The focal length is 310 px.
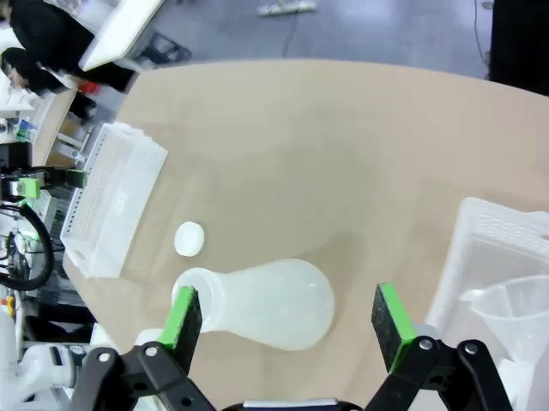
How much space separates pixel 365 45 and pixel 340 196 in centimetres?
143.1

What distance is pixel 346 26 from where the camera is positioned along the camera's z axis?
154.9 cm

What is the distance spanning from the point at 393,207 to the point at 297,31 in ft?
5.923

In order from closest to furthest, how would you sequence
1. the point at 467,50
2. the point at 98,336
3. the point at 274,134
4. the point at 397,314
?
the point at 397,314 < the point at 274,134 < the point at 98,336 < the point at 467,50

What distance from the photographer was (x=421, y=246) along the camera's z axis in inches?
11.74

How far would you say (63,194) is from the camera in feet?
4.518

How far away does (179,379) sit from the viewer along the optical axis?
0.078m

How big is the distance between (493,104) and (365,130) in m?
0.167

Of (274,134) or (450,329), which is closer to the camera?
(450,329)

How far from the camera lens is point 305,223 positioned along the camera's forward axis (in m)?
0.376

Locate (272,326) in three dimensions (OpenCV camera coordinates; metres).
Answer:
(-0.004, 0.102, 0.260)

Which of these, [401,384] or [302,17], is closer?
[401,384]

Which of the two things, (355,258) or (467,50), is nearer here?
(355,258)

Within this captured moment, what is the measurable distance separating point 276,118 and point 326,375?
352 millimetres

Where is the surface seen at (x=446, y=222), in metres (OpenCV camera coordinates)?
(0.177, 0.012, 0.291)

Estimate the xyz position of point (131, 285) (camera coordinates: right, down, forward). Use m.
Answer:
(-0.268, 0.140, 0.524)

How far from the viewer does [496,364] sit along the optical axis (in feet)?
0.725

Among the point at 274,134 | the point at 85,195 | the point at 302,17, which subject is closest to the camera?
the point at 274,134

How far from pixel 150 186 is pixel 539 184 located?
1.972 feet

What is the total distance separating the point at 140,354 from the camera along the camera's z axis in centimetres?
8.8

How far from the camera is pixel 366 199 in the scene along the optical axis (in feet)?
1.128

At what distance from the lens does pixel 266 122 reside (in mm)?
455

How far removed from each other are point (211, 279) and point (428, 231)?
223mm
